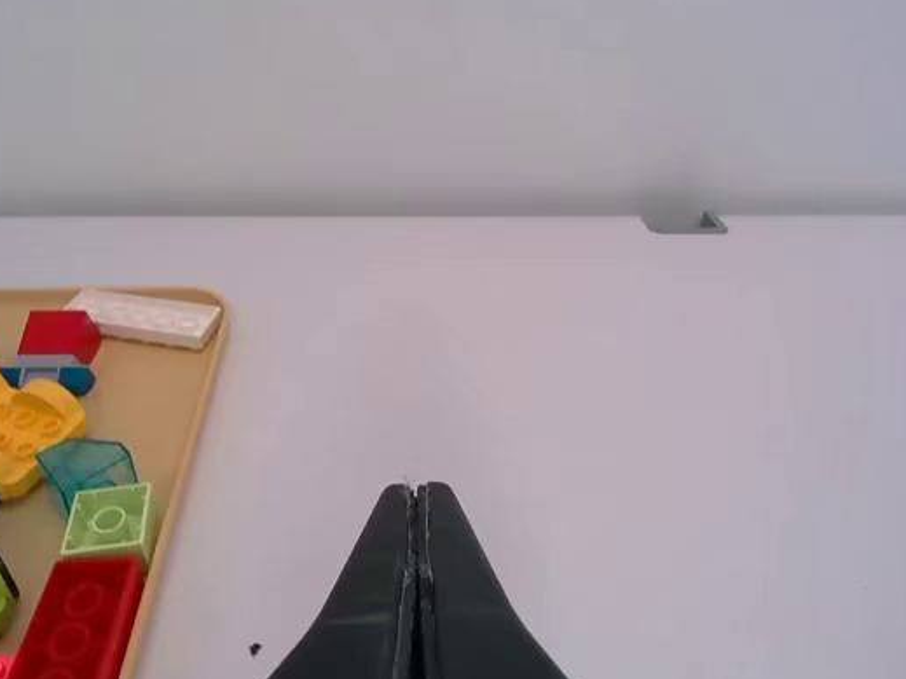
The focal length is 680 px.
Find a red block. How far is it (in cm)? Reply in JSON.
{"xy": [81, 627], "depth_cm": 24.4}
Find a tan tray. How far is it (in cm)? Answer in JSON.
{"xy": [145, 402], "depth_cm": 37.6}
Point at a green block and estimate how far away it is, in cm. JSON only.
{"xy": [116, 519], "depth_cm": 28.8}
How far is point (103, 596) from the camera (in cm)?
25.4
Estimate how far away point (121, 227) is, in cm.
54.2
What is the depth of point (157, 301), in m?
0.436
